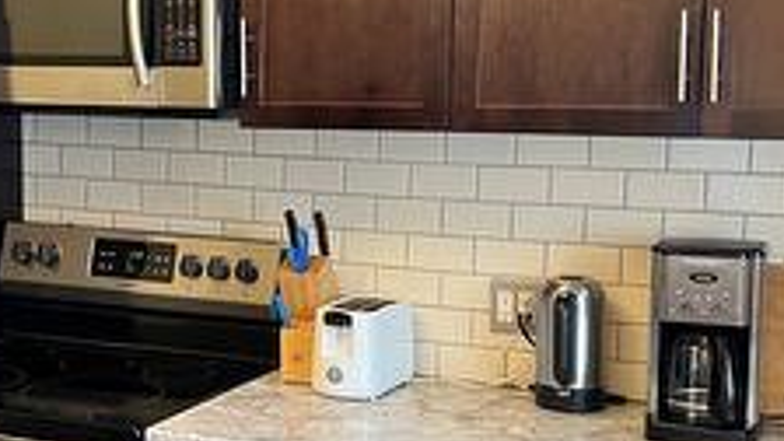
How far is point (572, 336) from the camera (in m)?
2.363
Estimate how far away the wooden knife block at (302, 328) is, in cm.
260.7
